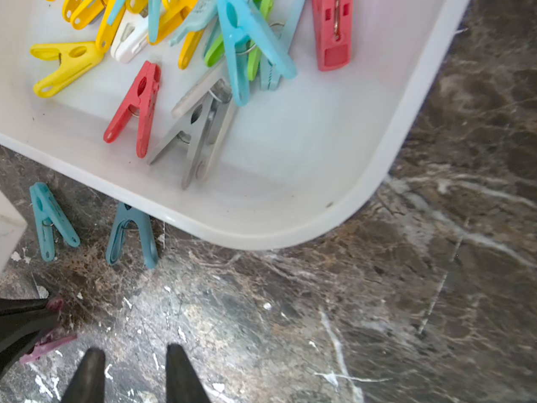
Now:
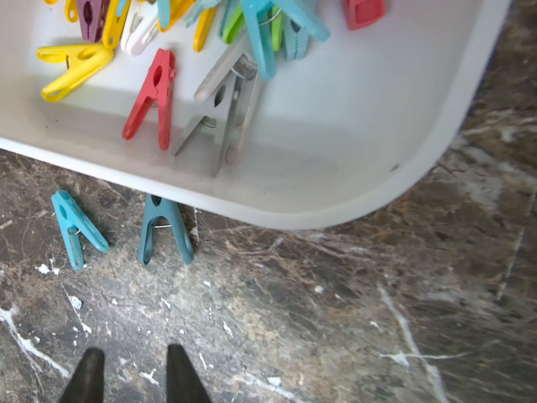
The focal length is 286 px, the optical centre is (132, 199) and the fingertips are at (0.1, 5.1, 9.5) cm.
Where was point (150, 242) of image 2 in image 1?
[118, 243]
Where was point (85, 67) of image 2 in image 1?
[76, 66]
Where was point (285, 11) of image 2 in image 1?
[259, 46]
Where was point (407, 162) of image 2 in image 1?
[340, 200]
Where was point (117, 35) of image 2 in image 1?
[109, 41]
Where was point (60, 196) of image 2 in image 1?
[39, 188]
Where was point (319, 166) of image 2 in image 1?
[275, 192]
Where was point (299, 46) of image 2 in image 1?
[272, 78]
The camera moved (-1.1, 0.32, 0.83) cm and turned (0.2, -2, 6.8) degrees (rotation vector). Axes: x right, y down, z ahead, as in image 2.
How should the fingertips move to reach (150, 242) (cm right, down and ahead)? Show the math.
Match in image 1: (118, 243)
Lens distortion: small
With the camera's turn undone = (118, 243) rotated by (-0.2, 2, -6.8) degrees = (133, 245)
Shift in x = 133 - 150 = -17 px
Pixels from centre = 133 - 132 = 1 px
Depth = (focal length * move right - pixels from centre * move ahead) / shift = (286 * (-1.1) - 1 * 0.83) / (-17) = (-314.6 - 0.83) / (-17) = -315.43 / (-17) = 18.6 cm
Right of the camera: about 1.1 cm
Down from the camera: about 2.6 cm
Offset = (right, down, depth) - fingertips = (1.1, 2.6, 18.6) - (0.1, 5.1, 9.5) = (1.0, -2.5, 9.1) cm
Between the fingers? no
